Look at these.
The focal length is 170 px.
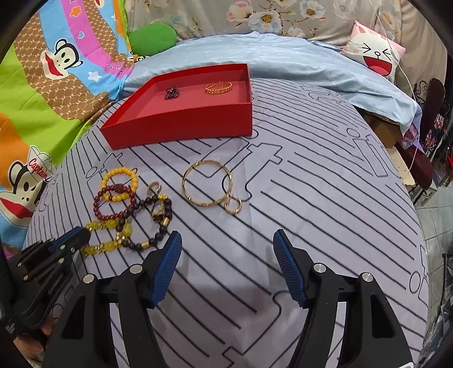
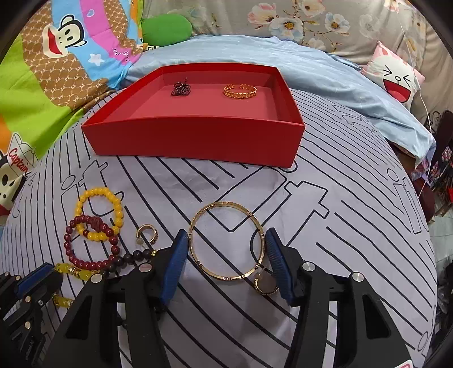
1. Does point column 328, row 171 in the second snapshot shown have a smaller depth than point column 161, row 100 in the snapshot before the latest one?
yes
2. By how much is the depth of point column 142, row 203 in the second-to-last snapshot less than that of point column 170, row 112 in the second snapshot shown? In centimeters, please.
5.9
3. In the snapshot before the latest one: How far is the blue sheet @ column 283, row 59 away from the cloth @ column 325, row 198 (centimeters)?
48.9
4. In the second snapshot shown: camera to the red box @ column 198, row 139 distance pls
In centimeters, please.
15.0
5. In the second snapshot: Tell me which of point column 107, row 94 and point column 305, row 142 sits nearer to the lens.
point column 305, row 142
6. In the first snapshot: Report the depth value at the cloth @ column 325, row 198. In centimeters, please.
16.2
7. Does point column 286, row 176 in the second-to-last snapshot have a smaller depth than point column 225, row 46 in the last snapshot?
yes
